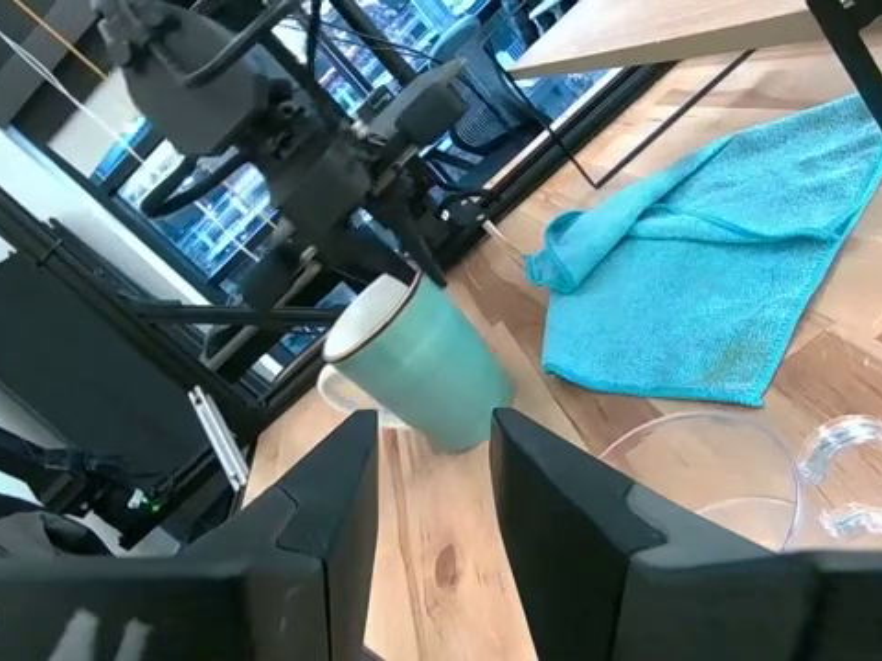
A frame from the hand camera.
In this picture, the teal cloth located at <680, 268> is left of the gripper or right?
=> right
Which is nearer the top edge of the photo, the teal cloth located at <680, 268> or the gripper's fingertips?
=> the teal cloth located at <680, 268>
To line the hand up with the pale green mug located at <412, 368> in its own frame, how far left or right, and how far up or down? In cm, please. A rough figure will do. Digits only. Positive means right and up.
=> 1, -10
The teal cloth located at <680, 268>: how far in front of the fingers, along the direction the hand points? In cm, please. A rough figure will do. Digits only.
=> 29
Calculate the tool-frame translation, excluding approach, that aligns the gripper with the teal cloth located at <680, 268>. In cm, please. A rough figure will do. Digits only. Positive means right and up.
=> 19, -5
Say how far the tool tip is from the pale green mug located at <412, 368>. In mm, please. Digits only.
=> 275
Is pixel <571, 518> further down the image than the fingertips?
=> yes
